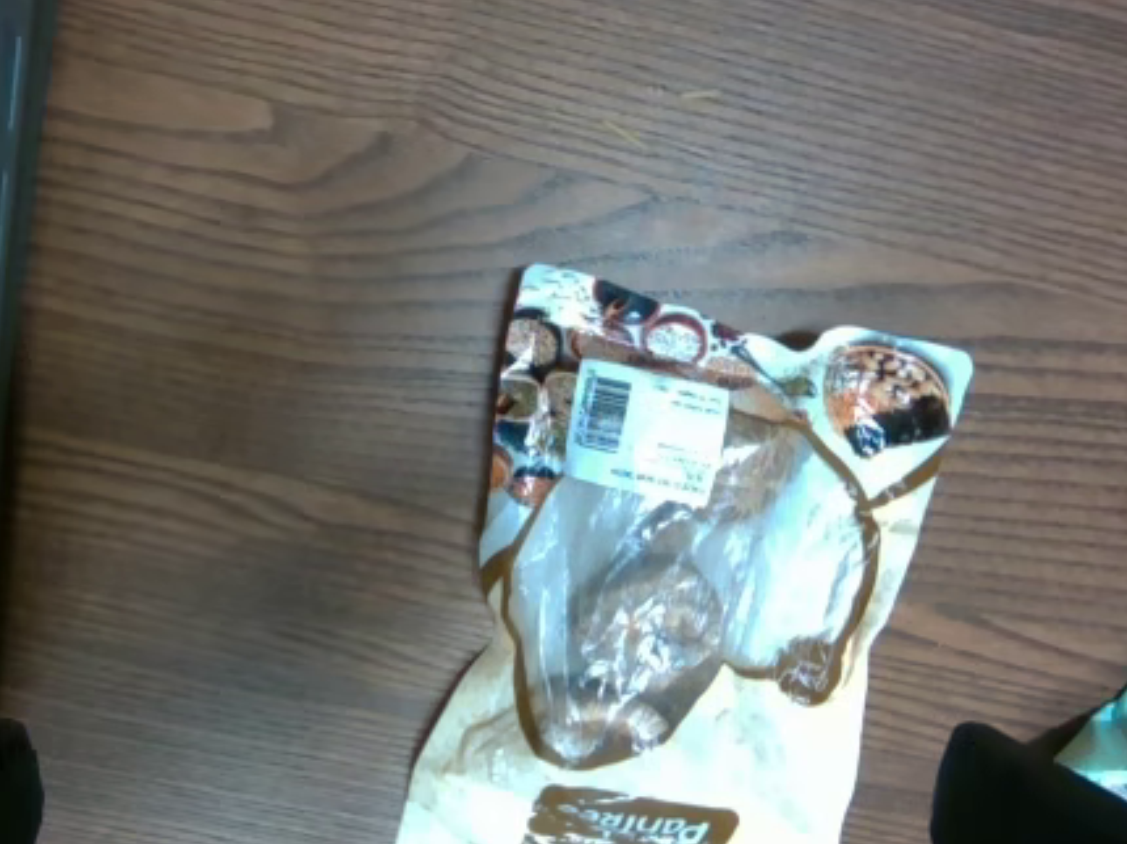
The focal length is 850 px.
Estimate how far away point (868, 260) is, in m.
0.30
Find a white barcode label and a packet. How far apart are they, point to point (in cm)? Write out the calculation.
White barcode label: pixel (648, 418), depth ≈ 27.4 cm
Packet: pixel (714, 470), depth ≈ 27.7 cm
Offset across the image ≈ 2.8 cm
Depth offset = 27.7 − 27.4 = 0.3 cm
Straight-line distance = √(offset across the image² + depth offset²) = √(2.8² + 0.3²) = 2.8 cm
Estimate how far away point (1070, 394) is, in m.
0.31
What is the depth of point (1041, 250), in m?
0.30
